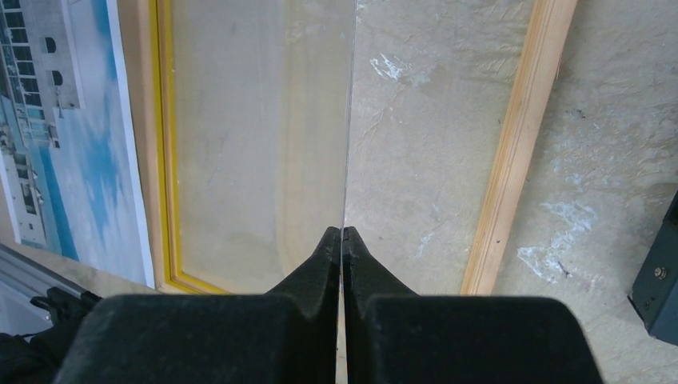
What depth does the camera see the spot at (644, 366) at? ~9.0 inches
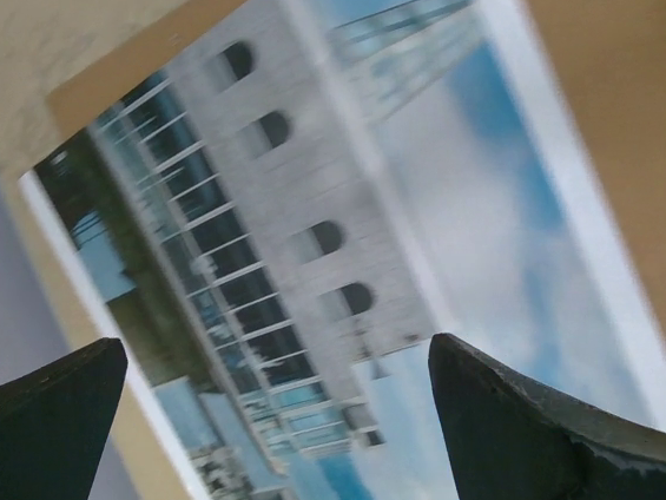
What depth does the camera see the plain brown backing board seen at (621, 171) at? ~8.2 inches
